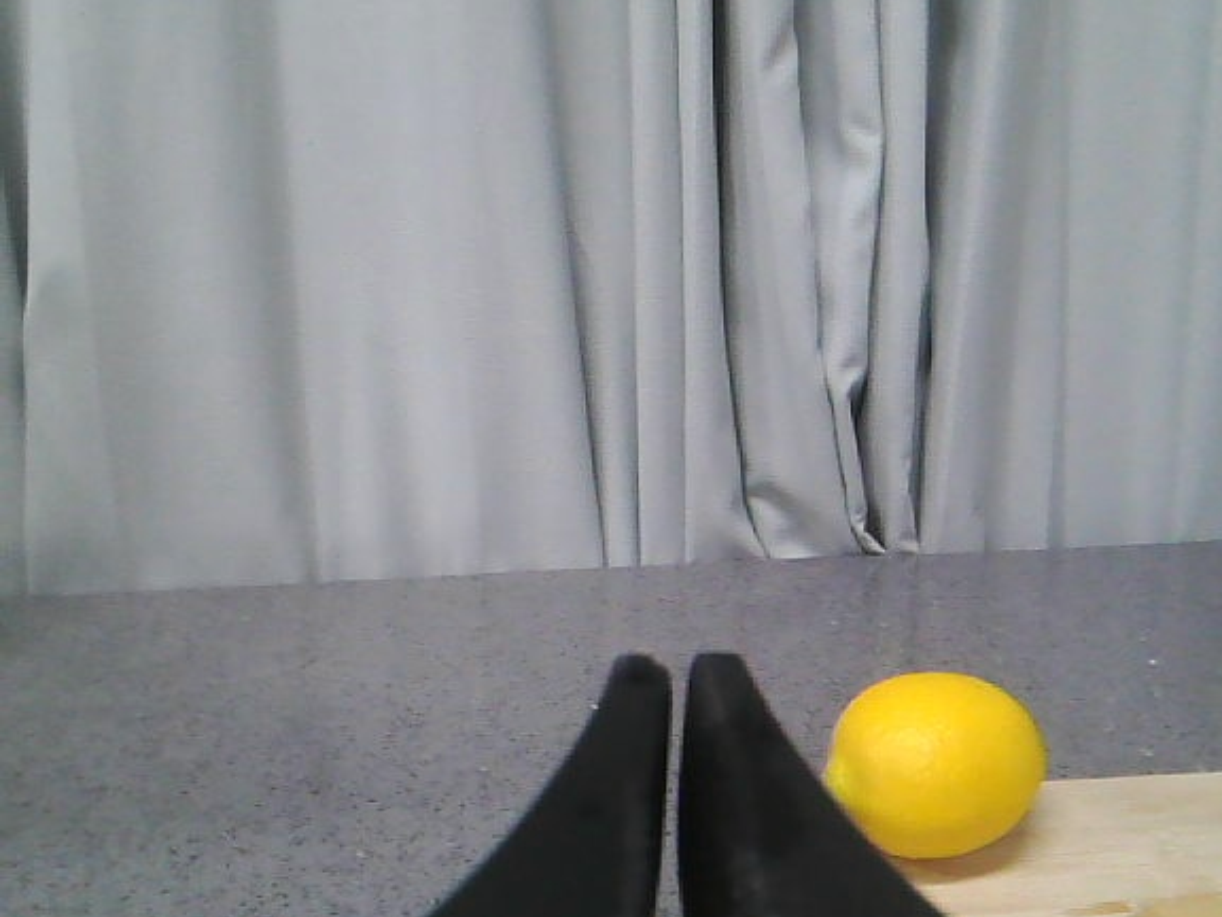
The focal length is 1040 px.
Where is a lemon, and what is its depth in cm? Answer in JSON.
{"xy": [936, 769], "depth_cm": 37.3}
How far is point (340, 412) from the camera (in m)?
0.714
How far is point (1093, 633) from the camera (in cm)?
64.2
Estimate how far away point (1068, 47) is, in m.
0.743
